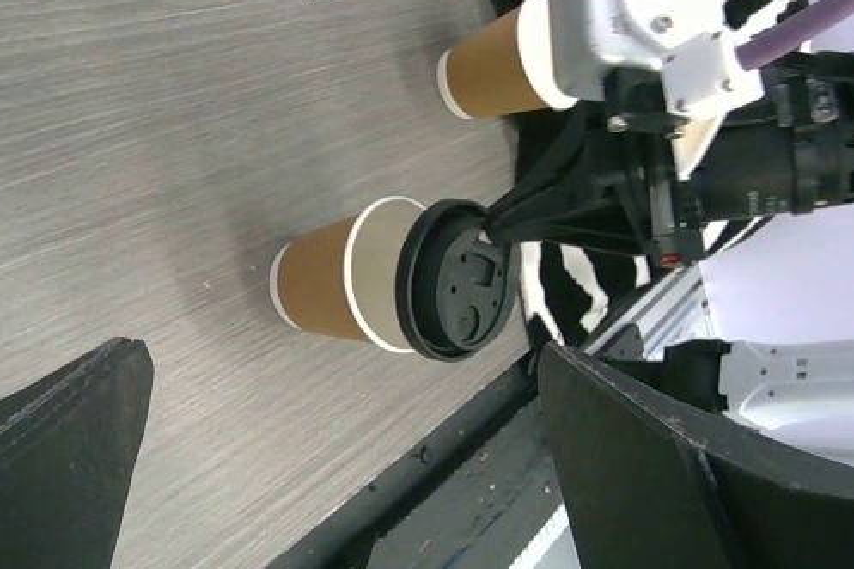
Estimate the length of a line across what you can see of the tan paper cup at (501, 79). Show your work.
Real span ≈ 7.0 cm
Endpoints: (488, 24), (510, 114)
Span in pixels = sqrt((510 - 488)^2 + (114 - 24)^2) = 93 px
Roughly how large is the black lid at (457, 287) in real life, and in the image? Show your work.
Real span ≈ 8.3 cm
Endpoints: (457, 201), (457, 360)
Span in pixels = 360 - 201 = 159 px
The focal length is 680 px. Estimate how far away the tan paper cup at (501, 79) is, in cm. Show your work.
Depth = focal length * real span / span in pixels = 680 * 7.0 / 93 = 51.2 cm
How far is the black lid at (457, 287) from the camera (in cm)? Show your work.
Depth = focal length * real span / span in pixels = 680 * 8.3 / 159 = 35.5 cm
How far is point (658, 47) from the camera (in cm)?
18.9
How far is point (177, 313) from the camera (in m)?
0.387
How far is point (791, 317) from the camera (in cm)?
83.4
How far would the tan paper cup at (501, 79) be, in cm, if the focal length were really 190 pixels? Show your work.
Depth = focal length * real span / span in pixels = 190 * 7.0 / 93 = 14.3 cm
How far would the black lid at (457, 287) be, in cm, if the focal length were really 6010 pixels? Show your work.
Depth = focal length * real span / span in pixels = 6010 * 8.3 / 159 = 313.7 cm
